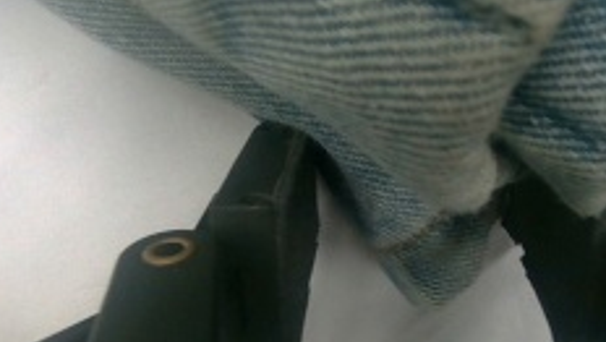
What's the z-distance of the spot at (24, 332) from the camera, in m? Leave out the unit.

0.117

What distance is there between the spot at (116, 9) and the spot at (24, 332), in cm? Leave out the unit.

6.9

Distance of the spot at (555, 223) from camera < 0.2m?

Yes

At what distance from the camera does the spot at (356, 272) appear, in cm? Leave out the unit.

10.9

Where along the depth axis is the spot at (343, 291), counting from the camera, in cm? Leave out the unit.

11.0

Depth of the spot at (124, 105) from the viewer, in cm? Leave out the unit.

10.9

